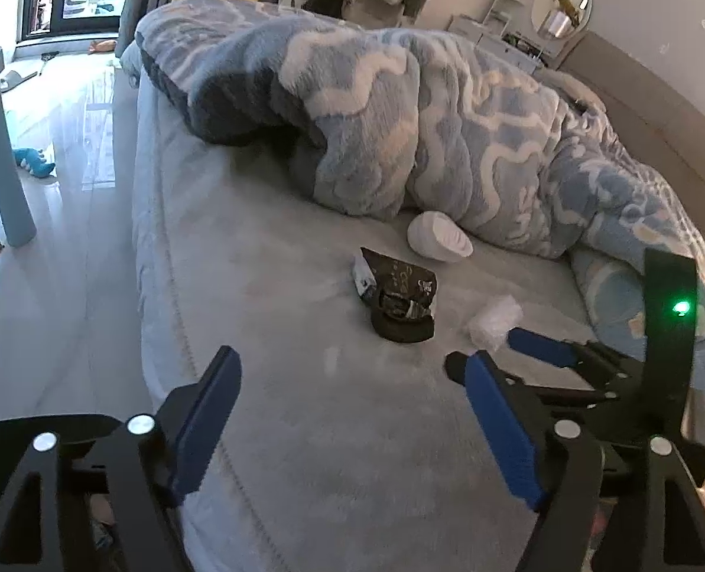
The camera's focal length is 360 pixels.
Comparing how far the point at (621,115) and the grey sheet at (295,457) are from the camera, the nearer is the grey sheet at (295,457).
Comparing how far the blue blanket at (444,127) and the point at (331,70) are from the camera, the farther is the blue blanket at (444,127).
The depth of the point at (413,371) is 24.6 centimetres.
